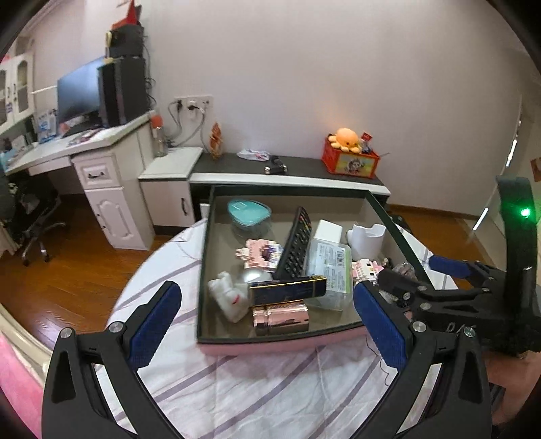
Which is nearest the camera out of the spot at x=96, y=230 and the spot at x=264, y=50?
The spot at x=264, y=50.

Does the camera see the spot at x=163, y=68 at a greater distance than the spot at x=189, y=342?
Yes.

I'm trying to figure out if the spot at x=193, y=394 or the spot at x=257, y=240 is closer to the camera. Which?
The spot at x=193, y=394.

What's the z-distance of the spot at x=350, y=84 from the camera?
Approximately 1023 millimeters.

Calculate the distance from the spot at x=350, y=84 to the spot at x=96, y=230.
Approximately 2057 millimeters.

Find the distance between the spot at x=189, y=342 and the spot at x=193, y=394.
Approximately 61 millimeters.

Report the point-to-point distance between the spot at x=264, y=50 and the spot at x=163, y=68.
Approximately 622 millimeters.

